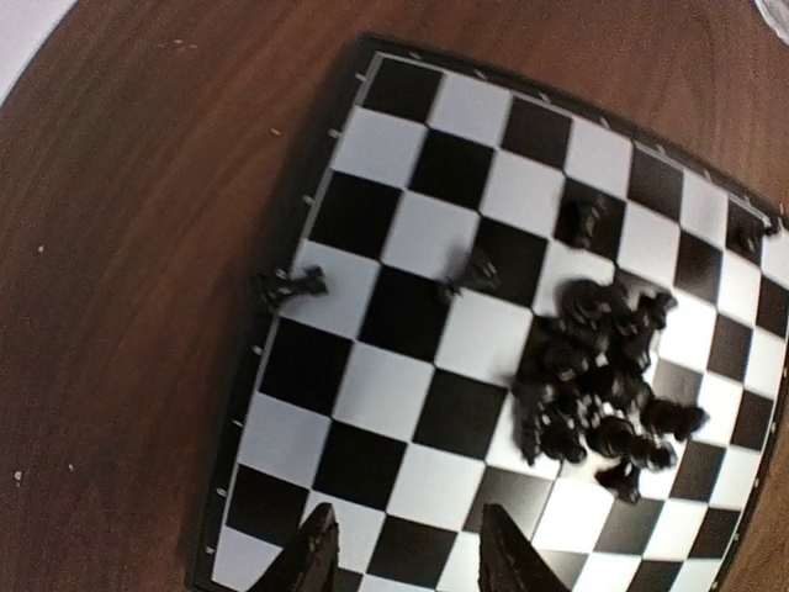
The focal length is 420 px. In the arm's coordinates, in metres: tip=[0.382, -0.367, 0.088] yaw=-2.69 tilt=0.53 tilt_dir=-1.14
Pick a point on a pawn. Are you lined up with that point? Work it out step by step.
Pawn: at (275, 290)
Going straight down, the gripper lands at: (408, 460)
Error right in the image ≈ -0.049 m
Error up in the image ≈ 0.064 m
Image right, in the arm's axes = (cos(yaw), sin(yaw)) = (cos(-2.69), sin(-2.69)) = (-0.900, -0.436)
Image up, in the arm's axes = (-sin(yaw), cos(yaw)) = (0.436, -0.900)
Move = error right × image right + error up × image up = -0.049 × (-0.900, -0.436) + 0.064 × (0.436, -0.900) = (0.072, -0.036) m
Target = tip + move = (0.382, -0.367) + (0.072, -0.036) = (0.454, -0.403) m
Distance to move = √(0.072² + (-0.036)²) = 0.080 m
Lined up (within 0.02 m)? 0.080 ≥ 0.02, so no
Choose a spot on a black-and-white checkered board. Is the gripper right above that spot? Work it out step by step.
Black-and-white checkered board: at (379, 416)
Going straight down, the gripper lands at: (408, 460)
Error right in the image ≈ -0.010 m
Error up in the image ≈ 0.017 m
Image right, in the arm's axes = (cos(yaw), sin(yaw)) = (cos(-2.69), sin(-2.69)) = (-0.900, -0.436)
Image up, in the arm's axes = (-sin(yaw), cos(yaw)) = (0.436, -0.900)
Move = error right × image right + error up × image up = -0.010 × (-0.900, -0.436) + 0.017 × (0.436, -0.900) = (0.016, -0.011) m
Target = tip + move = (0.382, -0.367) + (0.016, -0.011) = (0.398, -0.378) m
Distance to move = √(0.016² + (-0.011)²) = 0.019 m
Lined up (within 0.02 m)? 0.019 < 0.02, so yes
